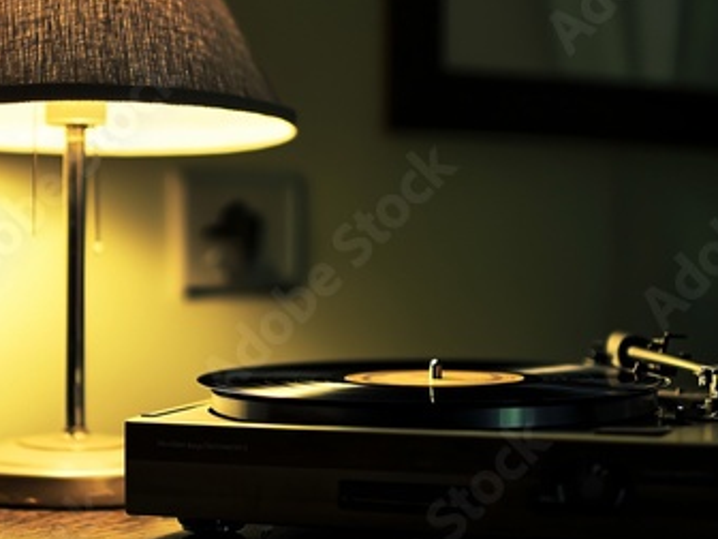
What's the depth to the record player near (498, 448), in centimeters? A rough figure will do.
approximately 130 centimeters
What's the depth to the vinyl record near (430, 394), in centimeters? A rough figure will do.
approximately 137 centimeters
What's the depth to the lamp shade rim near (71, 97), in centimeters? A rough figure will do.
approximately 144 centimeters
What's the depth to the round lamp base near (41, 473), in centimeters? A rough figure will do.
approximately 154 centimeters
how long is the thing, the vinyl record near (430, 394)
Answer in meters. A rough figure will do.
approximately 0.30 meters
